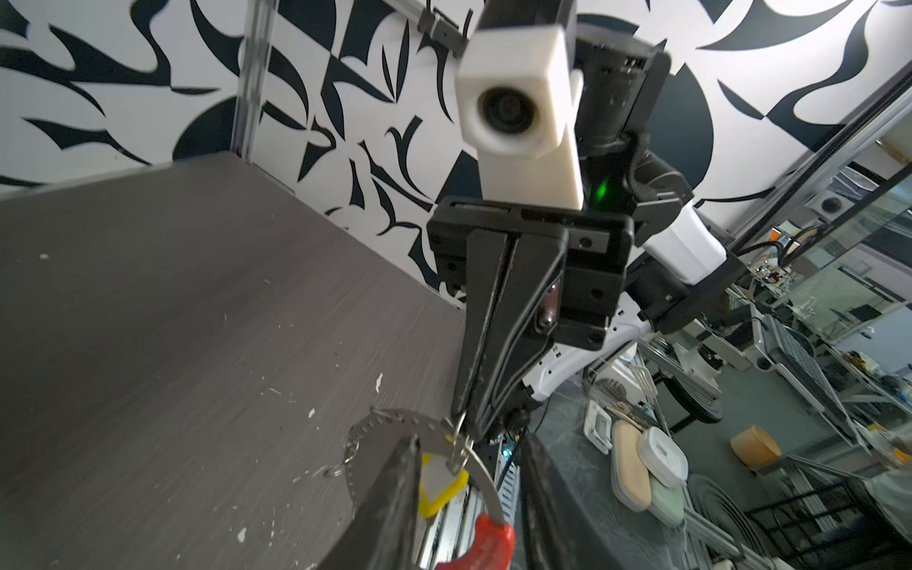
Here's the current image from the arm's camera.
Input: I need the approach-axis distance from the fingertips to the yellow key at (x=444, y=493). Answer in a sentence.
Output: Along the gripper's pointing direction, the yellow key at (x=444, y=493) lies ahead of the fingertips by 1.3cm.
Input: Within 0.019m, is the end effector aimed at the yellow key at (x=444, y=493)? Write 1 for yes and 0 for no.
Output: 0
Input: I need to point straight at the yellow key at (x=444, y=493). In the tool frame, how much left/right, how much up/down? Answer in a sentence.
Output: The alignment correction needed for the yellow key at (x=444, y=493) in the gripper's own frame is 0.8cm left and 3.8cm down.
